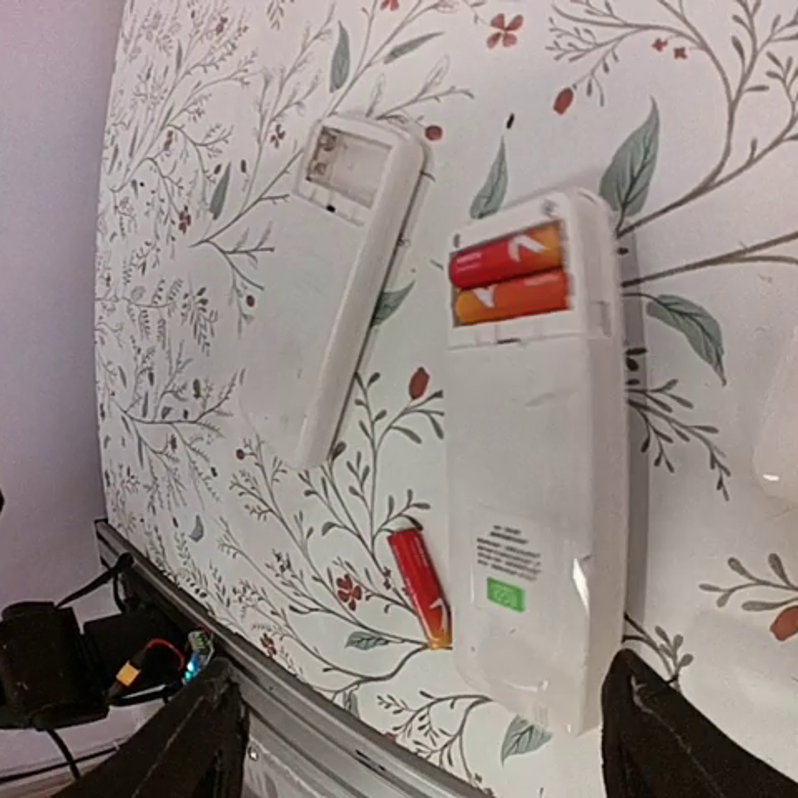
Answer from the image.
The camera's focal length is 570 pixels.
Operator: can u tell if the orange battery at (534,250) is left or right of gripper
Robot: Right for the orange battery at (534,250).
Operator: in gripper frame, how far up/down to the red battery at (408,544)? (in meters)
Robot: The up/down move of the end effector in its own frame that lines it up with the red battery at (408,544) is 0.038 meters down.
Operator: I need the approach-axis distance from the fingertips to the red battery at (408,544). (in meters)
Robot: Approximately 0.086 meters.
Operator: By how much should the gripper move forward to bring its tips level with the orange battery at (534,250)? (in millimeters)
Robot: I'd say 71 millimeters.
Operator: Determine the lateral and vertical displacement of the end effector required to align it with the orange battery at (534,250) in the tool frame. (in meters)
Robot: The gripper should go 0.028 meters right and 0.063 meters up.
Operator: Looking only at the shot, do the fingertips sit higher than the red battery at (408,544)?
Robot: No.
